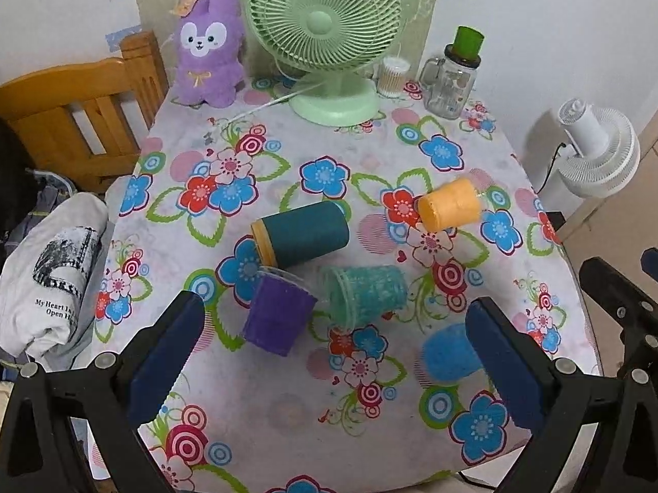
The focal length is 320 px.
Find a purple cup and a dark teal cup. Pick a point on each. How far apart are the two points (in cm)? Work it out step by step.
Purple cup: at (277, 321), depth ≈ 29.3 cm
Dark teal cup: at (300, 232), depth ≈ 36.2 cm
Gap across the image ≈ 8.4 cm
Depth gap = 36.2 - 29.3 = 6.9 cm
Distance = sqrt(gap across the image^2 + depth gap^2) = sqrt(8.4^2 + 6.9^2) = 10.9 cm
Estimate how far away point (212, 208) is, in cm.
42.9
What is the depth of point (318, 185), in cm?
46.9
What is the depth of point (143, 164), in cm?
46.5
